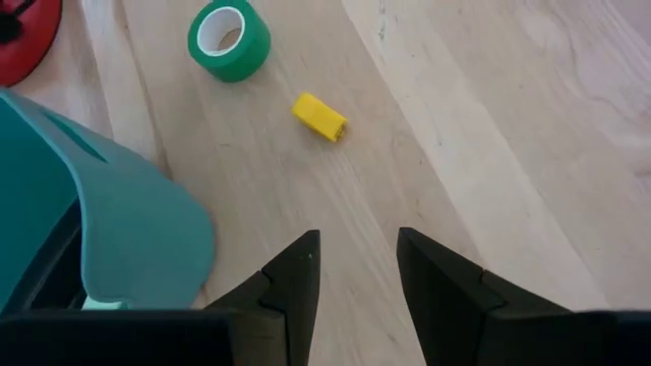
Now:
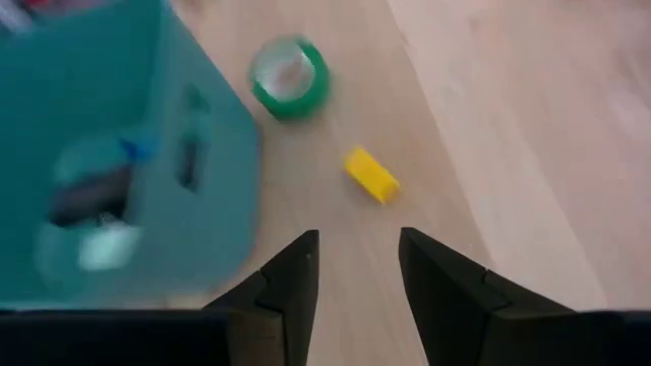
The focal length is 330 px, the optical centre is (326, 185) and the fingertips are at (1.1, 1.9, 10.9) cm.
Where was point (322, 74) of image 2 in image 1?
[259, 28]
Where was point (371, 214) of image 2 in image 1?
[326, 156]
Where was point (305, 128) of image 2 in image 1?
[251, 85]
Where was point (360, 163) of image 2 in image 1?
[309, 107]
